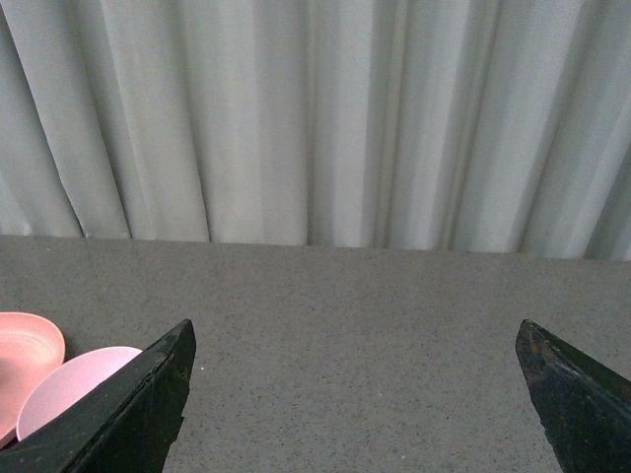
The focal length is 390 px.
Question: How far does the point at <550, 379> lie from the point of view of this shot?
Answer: 0.086 meters

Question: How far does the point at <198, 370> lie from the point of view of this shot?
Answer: 0.452 meters

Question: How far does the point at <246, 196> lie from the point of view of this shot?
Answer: 0.646 meters

